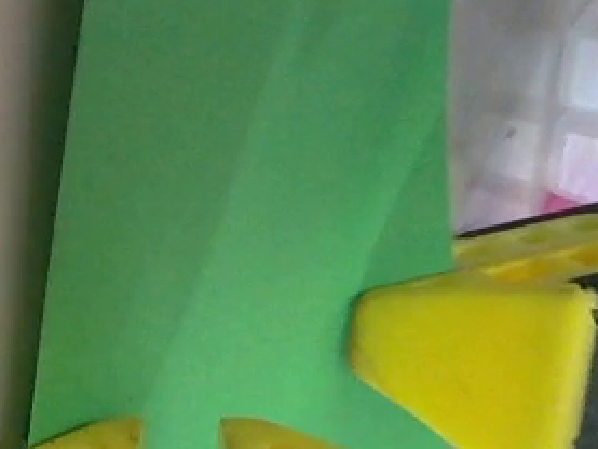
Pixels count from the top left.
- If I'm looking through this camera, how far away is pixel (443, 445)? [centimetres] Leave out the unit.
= 18.6
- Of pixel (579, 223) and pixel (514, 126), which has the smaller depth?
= pixel (579, 223)
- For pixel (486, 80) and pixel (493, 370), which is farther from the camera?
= pixel (486, 80)
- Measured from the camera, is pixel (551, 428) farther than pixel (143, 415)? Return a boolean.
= True
